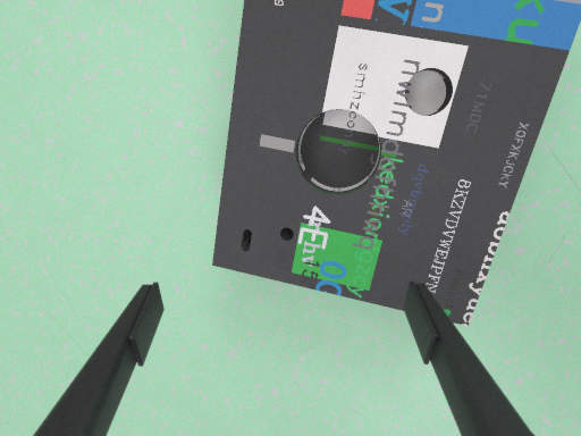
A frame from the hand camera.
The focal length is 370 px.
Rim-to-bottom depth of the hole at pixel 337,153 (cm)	1.7 centimeters
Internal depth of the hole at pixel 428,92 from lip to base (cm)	1.2 centimeters
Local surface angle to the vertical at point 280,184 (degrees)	90°
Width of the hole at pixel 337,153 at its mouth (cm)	3.9 centimeters
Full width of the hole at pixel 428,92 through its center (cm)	1.9 centimeters
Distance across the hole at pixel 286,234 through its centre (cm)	0.7 centimeters
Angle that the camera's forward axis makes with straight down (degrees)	18°
